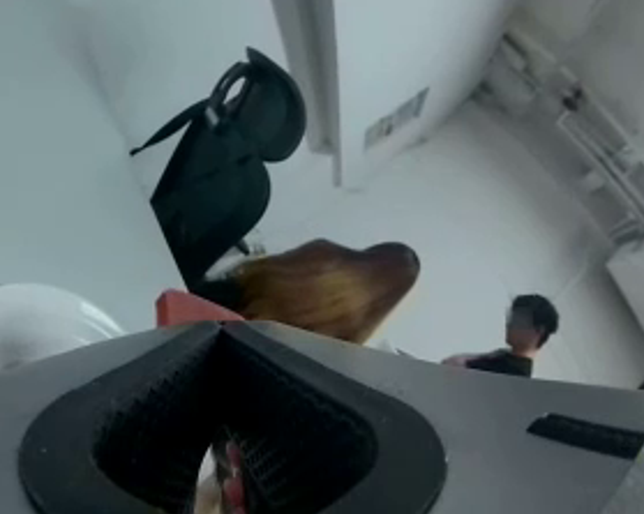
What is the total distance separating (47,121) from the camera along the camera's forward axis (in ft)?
0.922

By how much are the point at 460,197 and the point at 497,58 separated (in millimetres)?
1095

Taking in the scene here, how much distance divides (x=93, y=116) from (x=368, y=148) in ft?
6.987

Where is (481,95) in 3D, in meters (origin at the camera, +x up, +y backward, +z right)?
(1.285, -2.819, 1.444)

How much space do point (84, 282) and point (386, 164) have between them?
2769 millimetres

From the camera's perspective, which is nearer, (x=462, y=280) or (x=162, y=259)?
(x=162, y=259)

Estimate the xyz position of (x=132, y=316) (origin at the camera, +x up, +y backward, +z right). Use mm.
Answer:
(-65, -304, -172)

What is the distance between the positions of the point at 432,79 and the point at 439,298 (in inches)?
59.69

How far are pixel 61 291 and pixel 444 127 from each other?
3.091 metres

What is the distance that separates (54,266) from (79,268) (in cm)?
3.2

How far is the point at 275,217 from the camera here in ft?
8.628

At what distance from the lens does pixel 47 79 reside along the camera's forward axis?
313 millimetres

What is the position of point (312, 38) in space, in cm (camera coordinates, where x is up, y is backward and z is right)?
(88.5, -125.6, 0.6)

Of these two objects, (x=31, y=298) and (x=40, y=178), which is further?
(x=40, y=178)

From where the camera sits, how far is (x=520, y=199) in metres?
2.743

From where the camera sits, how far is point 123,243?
0.354 m

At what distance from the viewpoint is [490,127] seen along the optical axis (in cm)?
281.1

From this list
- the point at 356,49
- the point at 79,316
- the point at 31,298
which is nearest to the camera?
the point at 31,298

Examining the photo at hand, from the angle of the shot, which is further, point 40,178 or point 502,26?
point 502,26

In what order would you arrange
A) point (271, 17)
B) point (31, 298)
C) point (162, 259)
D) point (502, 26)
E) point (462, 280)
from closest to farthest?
point (31, 298), point (162, 259), point (271, 17), point (502, 26), point (462, 280)

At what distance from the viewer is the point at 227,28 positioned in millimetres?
970

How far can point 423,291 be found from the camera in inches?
105.85

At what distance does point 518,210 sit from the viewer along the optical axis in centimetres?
273.8
